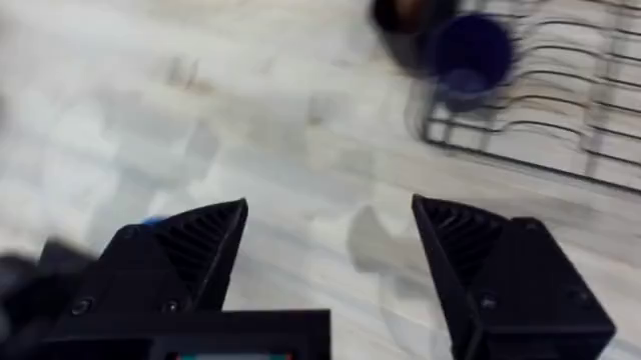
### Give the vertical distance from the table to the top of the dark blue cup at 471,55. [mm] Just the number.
112

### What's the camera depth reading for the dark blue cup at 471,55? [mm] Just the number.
396

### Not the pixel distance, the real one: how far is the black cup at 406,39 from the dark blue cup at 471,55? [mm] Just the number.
97

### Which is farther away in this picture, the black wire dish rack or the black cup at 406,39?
black wire dish rack

